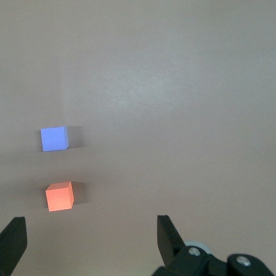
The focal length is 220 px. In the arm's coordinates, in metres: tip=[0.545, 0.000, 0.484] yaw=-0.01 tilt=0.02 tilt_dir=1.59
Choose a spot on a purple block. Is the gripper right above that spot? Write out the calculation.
Purple block: pixel (54, 138)
Where the gripper would land: (101, 142)
Offset right in the image: about -0.120 m
Offset up in the image: about 0.020 m
Image right, in the arm's axes = (cos(yaw), sin(yaw)) = (cos(-0.01), sin(-0.01)) = (1.000, -0.010)
Image up, in the arm's axes = (-sin(yaw), cos(yaw)) = (0.010, 1.000)
Move = offset right * image right + offset up * image up = -0.120 * (1.000, -0.010) + 0.020 * (0.010, 1.000) = (-0.120, 0.021) m
Goal = tip + move = (0.545, 0.000) + (-0.120, 0.021) = (0.425, 0.021) m
Distance to move = sqrt((-0.120)^2 + 0.021^2) = 0.122 m
Lined up (within 0.02 m)? 0.122 >= 0.02, so no
